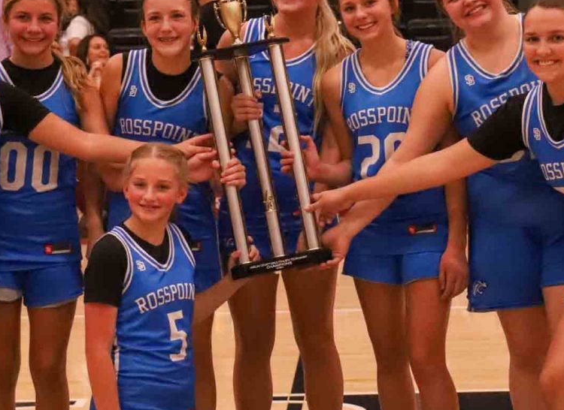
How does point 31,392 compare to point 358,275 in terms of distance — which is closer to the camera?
point 358,275

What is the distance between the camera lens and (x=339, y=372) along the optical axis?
3.79 m

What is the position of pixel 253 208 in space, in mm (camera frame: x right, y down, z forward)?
(-87, 10, 3700)

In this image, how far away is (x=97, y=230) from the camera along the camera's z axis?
3.70m

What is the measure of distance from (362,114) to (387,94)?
9 centimetres

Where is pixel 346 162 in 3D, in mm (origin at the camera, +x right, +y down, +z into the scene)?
(192, -126, 3671)

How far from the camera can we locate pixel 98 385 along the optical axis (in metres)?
3.22

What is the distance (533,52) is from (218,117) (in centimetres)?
88

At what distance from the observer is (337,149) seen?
12.2ft

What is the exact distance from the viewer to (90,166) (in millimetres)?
3702

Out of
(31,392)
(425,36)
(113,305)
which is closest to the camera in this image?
(113,305)

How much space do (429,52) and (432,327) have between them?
80cm

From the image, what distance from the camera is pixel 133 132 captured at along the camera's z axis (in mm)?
3637

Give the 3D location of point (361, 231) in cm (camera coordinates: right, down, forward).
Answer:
(23, 8, 362)

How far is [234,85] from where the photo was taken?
3692 mm

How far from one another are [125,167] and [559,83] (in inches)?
46.9

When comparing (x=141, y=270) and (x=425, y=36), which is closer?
(x=141, y=270)

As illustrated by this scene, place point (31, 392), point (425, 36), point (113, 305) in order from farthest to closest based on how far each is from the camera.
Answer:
point (425, 36) → point (31, 392) → point (113, 305)

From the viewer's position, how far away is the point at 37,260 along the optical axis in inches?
140

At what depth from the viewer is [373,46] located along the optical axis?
11.8 feet

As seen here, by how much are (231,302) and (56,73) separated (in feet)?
2.88

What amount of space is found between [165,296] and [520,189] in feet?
3.35
